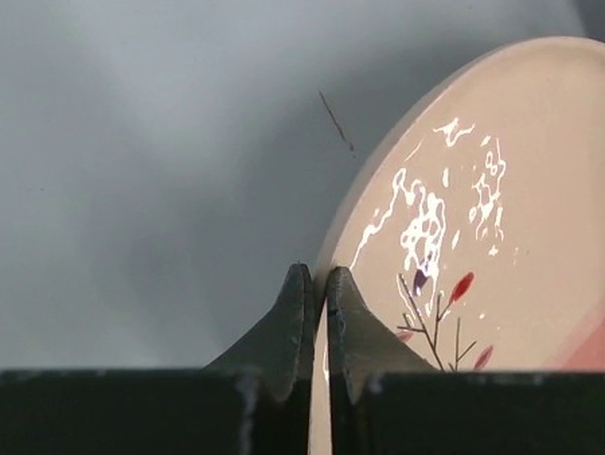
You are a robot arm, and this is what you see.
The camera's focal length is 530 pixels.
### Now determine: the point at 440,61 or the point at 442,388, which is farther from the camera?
From the camera's viewpoint, the farther of the point at 440,61 and the point at 442,388 is the point at 440,61.

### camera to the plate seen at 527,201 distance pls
The distance from the camera to the plate seen at 527,201 is 199 mm.

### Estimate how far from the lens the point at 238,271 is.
The point at 238,271 appears at a camera distance of 196 mm.

